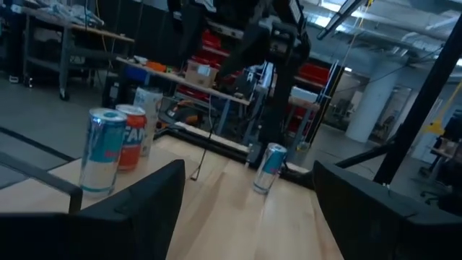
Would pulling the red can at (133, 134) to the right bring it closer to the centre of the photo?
yes
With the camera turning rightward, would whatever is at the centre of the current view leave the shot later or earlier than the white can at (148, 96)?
later
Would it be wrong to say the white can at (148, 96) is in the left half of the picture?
no
